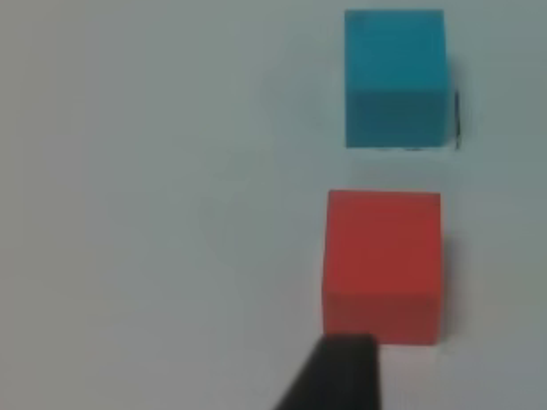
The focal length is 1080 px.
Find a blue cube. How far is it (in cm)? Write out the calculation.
Position in the image: (393, 73)
Edge pixels: (399, 9), (399, 148)
Size in the image = 148 - 9 = 139 px
Actual size ≈ 5.6 cm
Distance from the camera = focal length × actual size / size in the image = 1080 × 5.6 / 139 = 43.5 cm
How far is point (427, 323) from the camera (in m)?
0.38
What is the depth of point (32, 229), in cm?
40.7
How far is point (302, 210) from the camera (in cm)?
42.0
